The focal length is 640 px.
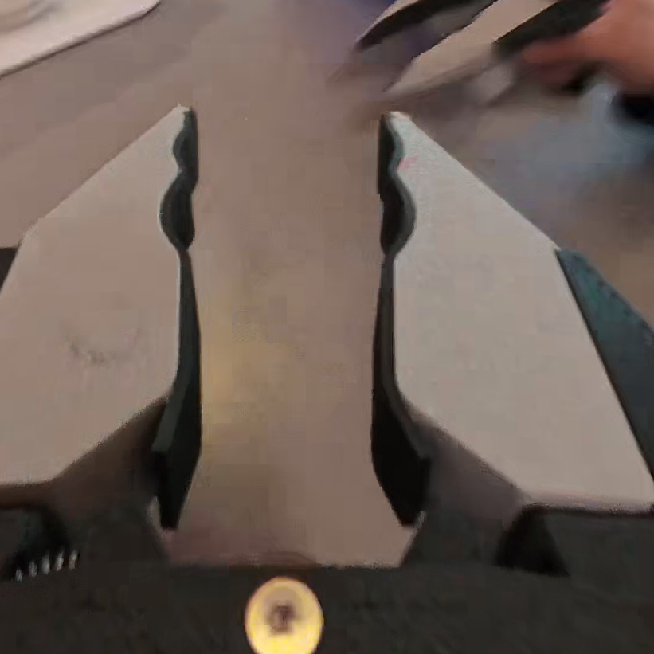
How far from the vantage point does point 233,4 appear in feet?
1.650

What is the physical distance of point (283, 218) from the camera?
394 mm

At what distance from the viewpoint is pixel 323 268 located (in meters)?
0.379

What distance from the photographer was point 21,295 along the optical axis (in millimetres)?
84

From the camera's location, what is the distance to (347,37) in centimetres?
49.5

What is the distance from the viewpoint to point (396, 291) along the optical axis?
88 mm

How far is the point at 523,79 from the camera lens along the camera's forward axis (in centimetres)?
48.9

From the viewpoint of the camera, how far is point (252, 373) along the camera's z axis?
0.342 m

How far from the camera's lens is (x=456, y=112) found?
462mm
